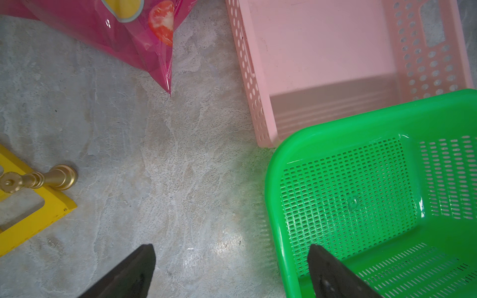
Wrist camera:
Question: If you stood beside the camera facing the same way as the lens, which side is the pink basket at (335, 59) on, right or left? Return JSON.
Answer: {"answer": "right"}

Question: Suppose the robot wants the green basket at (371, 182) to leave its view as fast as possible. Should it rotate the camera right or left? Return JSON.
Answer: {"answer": "left"}

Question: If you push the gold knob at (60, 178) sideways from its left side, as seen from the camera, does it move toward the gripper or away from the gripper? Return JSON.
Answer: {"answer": "toward the gripper"}

